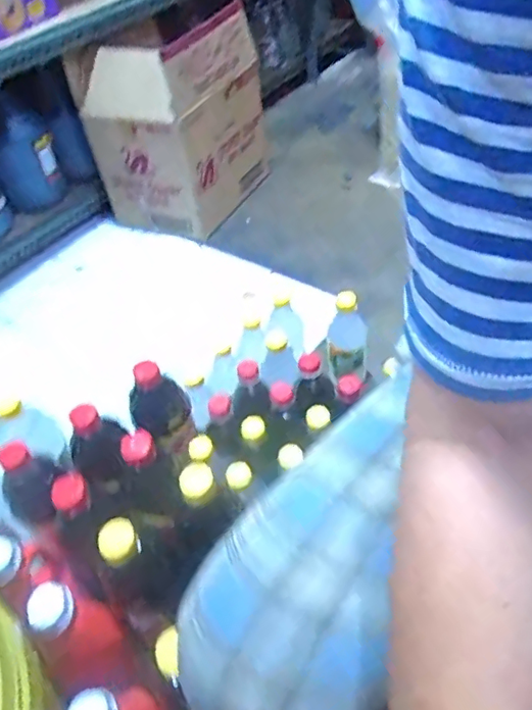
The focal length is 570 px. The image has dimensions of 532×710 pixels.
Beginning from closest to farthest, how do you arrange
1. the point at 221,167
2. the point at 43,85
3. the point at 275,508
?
the point at 275,508 → the point at 43,85 → the point at 221,167

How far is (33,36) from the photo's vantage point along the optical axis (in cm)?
104.5

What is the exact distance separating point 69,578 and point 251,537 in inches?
15.25

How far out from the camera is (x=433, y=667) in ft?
0.708

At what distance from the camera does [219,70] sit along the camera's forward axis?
1158 millimetres

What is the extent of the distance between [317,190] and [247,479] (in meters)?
0.946

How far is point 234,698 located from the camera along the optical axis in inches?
9.70

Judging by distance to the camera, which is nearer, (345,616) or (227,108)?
(345,616)

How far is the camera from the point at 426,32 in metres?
0.189

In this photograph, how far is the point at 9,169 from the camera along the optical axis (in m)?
1.199

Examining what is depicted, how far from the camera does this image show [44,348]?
116.9cm

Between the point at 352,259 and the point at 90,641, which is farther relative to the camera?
the point at 352,259

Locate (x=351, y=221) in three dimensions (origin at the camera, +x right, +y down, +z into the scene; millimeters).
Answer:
(195, -304, 1289)

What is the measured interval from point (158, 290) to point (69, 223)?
0.299 meters

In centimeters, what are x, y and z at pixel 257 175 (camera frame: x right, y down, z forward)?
(-2.1, -45.1, 141.4)

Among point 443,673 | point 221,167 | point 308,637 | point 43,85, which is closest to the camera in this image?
point 443,673

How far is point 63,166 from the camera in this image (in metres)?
1.291

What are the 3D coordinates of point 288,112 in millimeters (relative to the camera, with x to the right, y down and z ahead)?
(69, -752, 1742)

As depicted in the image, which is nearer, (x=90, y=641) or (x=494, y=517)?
(x=494, y=517)

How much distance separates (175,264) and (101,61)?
0.436 metres

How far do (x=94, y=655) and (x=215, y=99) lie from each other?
1036mm

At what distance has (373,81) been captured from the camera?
1758 mm

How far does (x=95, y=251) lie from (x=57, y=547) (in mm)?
877
